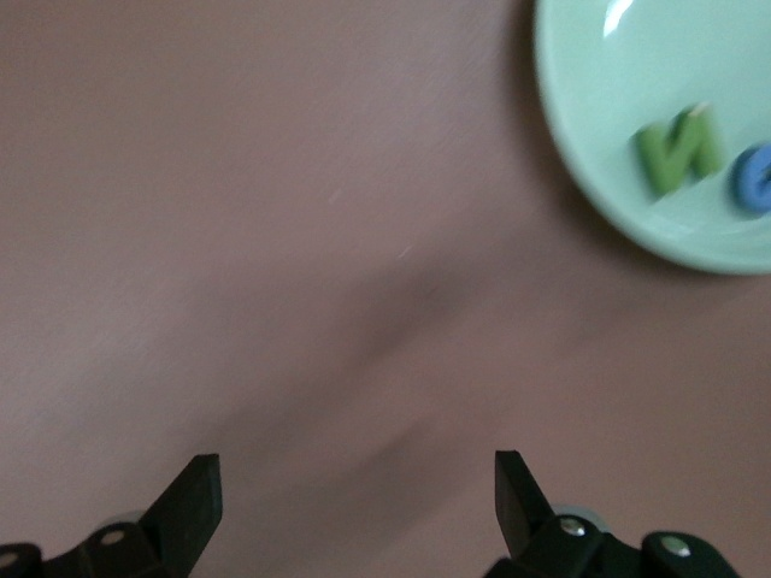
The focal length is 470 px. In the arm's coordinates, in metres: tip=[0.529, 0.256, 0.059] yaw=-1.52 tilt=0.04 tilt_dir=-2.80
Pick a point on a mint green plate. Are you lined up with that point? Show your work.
Mint green plate: pixel (622, 63)
Going straight down, the gripper lands at: (363, 393)
Gap right in the image: about 0.118 m
Gap up in the image: about 0.150 m
Image right, in the arm's axes = (cos(yaw), sin(yaw)) = (cos(-1.52), sin(-1.52)) = (0.051, -0.999)
Image up, in the arm's axes = (-sin(yaw), cos(yaw)) = (0.999, 0.051)
Move = gap right * image right + gap up * image up = 0.118 * (0.051, -0.999) + 0.150 * (0.999, 0.051) = (0.156, -0.110) m
New position = tip + move = (0.529, 0.256) + (0.156, -0.110) = (0.685, 0.146) m
Distance to move = sqrt(0.156^2 + (-0.110)^2) = 0.191 m
Lined up (within 0.02 m)? 0.191 >= 0.02, so no
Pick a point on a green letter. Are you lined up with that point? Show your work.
Green letter: pixel (692, 145)
Going straight down, the gripper lands at: (363, 393)
Gap right in the image: about 0.148 m
Gap up in the image: about 0.114 m
Image right, in the arm's axes = (cos(yaw), sin(yaw)) = (cos(-1.52), sin(-1.52)) = (0.051, -0.999)
Image up, in the arm's axes = (-sin(yaw), cos(yaw)) = (0.999, 0.051)
Move = gap right * image right + gap up * image up = 0.148 * (0.051, -0.999) + 0.114 * (0.999, 0.051) = (0.121, -0.142) m
New position = tip + move = (0.529, 0.256) + (0.121, -0.142) = (0.650, 0.114) m
Distance to move = sqrt(0.121^2 + (-0.142)^2) = 0.187 m
Lined up (within 0.02 m)? 0.187 >= 0.02, so no
